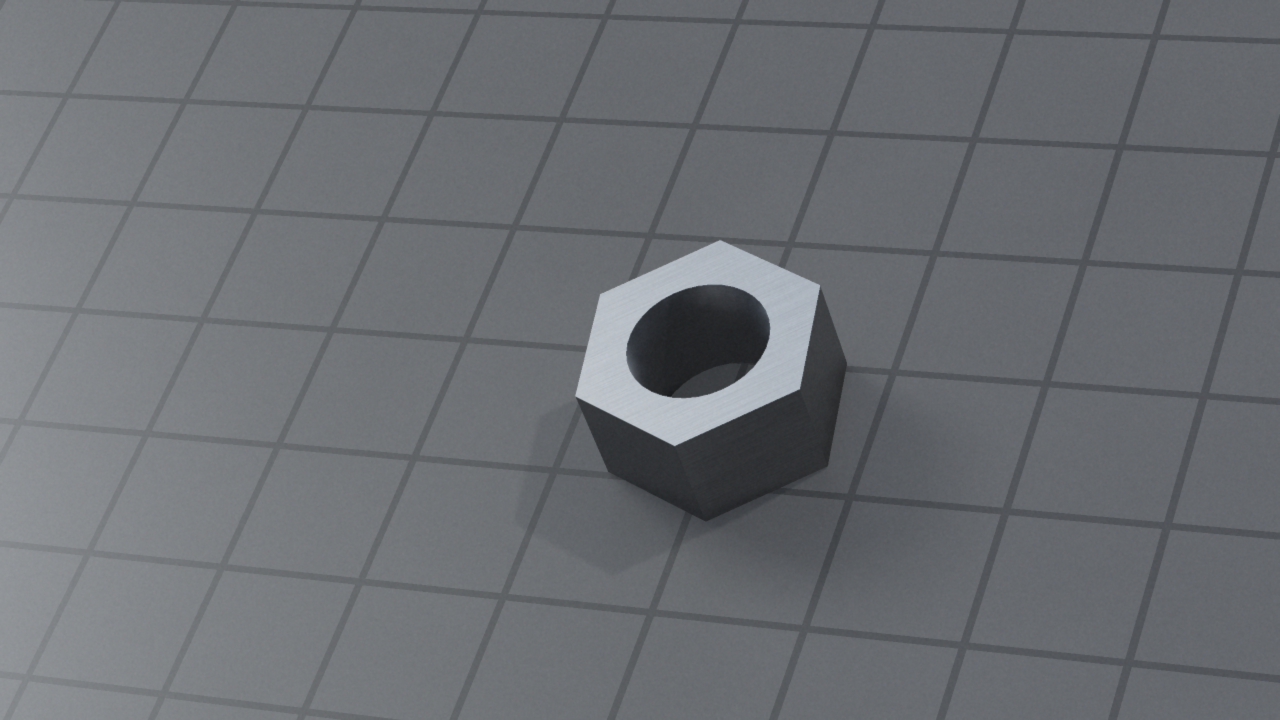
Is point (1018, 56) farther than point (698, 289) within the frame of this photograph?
Yes

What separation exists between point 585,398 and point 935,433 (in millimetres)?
58

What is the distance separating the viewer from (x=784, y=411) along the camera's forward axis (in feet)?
1.967

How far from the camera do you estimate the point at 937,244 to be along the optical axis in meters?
0.638

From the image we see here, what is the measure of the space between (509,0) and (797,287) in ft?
0.407

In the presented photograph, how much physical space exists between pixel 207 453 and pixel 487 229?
0.215 ft

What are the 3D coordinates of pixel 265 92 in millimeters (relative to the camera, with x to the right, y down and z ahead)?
(-72, -51, 711)

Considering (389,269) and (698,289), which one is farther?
(389,269)

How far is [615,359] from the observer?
612mm

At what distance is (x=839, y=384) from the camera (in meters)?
0.620

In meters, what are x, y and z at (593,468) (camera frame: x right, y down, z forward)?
(-0.008, 0.018, 0.626)

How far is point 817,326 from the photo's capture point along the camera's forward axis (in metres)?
0.609

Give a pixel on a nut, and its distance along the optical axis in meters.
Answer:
(698,336), 0.627 meters

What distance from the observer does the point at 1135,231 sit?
628mm

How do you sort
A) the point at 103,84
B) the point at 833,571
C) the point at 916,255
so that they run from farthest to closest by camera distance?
the point at 103,84 > the point at 916,255 > the point at 833,571

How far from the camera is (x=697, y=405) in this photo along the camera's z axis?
0.601 meters

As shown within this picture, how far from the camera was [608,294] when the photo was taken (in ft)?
2.043

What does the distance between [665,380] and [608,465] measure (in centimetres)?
1.9
